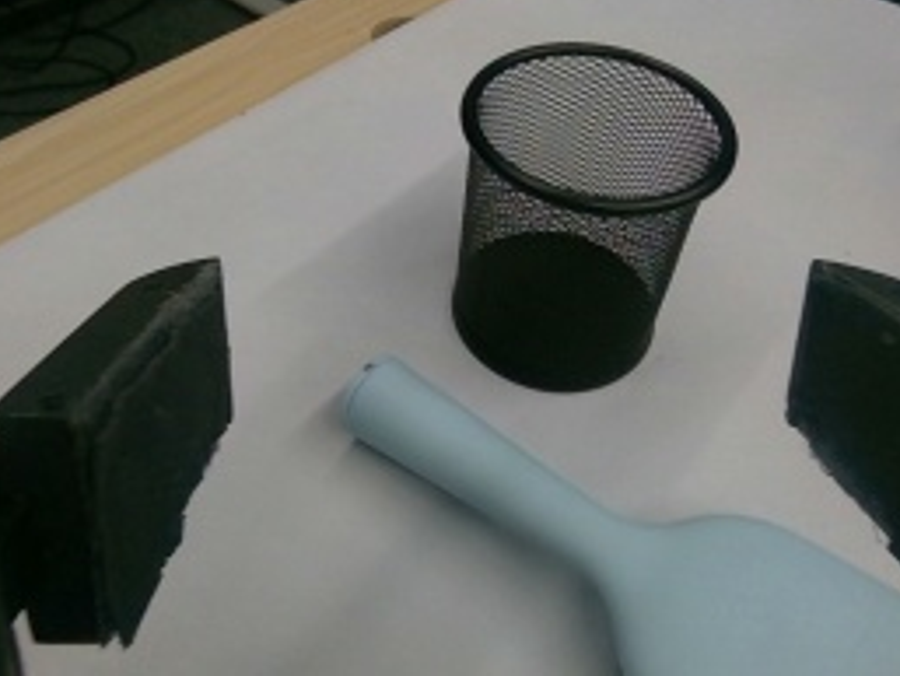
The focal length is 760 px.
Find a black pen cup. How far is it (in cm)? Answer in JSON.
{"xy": [593, 211], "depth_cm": 21.9}
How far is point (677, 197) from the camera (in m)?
0.222
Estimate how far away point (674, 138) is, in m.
0.270
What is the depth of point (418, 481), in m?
0.263
